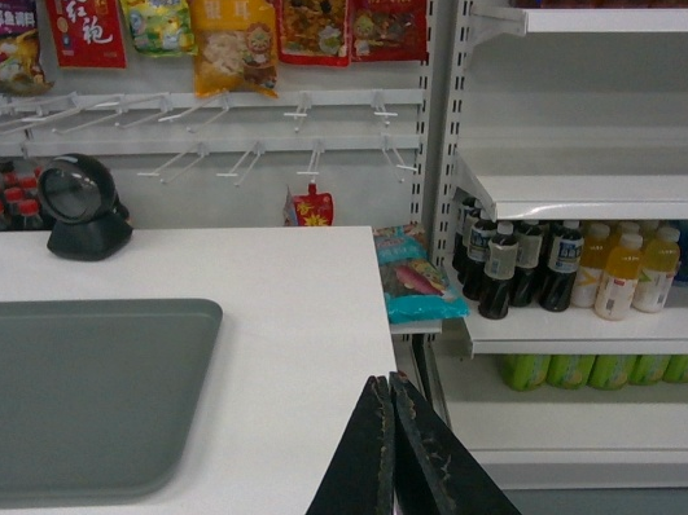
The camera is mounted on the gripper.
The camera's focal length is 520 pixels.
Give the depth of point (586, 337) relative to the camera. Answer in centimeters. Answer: 103.3 cm
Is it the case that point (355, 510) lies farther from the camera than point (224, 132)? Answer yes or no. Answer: No
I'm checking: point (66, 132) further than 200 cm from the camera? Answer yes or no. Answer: No
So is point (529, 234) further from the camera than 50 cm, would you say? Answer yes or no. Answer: Yes
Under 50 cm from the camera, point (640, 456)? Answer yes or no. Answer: No
